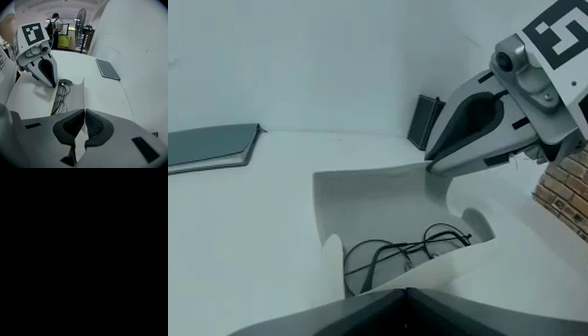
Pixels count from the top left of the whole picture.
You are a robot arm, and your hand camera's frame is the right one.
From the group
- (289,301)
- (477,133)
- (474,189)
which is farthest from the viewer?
(474,189)

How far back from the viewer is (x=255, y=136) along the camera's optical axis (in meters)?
0.305

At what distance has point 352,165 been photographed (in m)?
0.284

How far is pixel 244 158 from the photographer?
0.229m

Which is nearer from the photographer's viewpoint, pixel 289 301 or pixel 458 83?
pixel 289 301

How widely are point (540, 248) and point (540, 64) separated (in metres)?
0.243

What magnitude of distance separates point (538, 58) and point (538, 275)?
0.723 feet

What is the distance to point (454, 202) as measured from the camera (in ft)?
0.802

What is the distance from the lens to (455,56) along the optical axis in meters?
0.431

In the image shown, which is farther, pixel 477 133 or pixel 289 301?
pixel 477 133

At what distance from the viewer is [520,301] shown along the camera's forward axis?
0.103 meters

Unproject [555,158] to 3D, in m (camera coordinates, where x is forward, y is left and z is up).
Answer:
(0.111, -0.149, 0.016)

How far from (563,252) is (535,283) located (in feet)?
0.454

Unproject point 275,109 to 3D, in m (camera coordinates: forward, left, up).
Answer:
(0.345, 0.205, 0.120)

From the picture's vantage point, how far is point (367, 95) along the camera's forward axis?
1.332 feet

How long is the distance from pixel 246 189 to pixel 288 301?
5.67 inches

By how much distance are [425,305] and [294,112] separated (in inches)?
15.61

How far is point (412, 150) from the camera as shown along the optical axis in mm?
421

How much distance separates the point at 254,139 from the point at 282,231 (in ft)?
0.725

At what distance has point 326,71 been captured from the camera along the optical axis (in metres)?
0.352

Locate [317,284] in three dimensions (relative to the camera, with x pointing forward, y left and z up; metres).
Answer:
(0.109, 0.046, -0.080)

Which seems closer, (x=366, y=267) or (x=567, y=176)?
(x=366, y=267)

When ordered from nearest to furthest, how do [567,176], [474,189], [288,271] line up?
[288,271]
[474,189]
[567,176]
